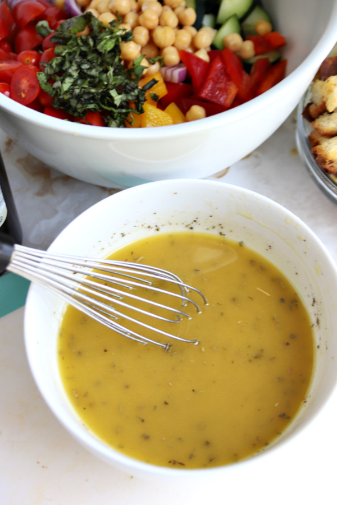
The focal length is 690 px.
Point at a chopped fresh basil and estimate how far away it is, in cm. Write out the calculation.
Location: (93, 72)
Edge pixels: (62, 23), (123, 125)
Apparent size = sqrt((123 - 62)^2 + (125 - 23)^2) = 119 px
Real size ≈ 6.9 cm
Depth = focal length * real size / apparent size = 690 * 6.9 / 119 = 40.0 cm
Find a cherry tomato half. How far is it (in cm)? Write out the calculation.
Location: (24, 85)
Edge pixels: (23, 104), (26, 65)
Apparent size = sqrt((26 - 23)^2 + (104 - 65)^2) = 39 px
Real size ≈ 2.2 cm
Depth = focal length * real size / apparent size = 690 * 2.2 / 39 = 38.9 cm
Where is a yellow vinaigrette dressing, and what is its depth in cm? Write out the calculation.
Location: (201, 375)
Edge pixels: (85, 422), (300, 301)
Apparent size = sqrt((300 - 85)^2 + (422 - 301)^2) = 247 px
Real size ≈ 13.5 cm
Depth = focal length * real size / apparent size = 690 * 13.5 / 247 = 37.7 cm
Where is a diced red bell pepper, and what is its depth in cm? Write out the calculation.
Location: (218, 85)
Edge pixels: (216, 56), (220, 105)
Apparent size = sqrt((220 - 216)^2 + (105 - 56)^2) = 49 px
Real size ≈ 2.9 cm
Depth = focal length * real size / apparent size = 690 * 2.9 / 49 = 40.8 cm
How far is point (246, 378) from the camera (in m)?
0.374
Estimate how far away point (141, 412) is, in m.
0.365
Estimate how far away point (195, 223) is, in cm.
42.2
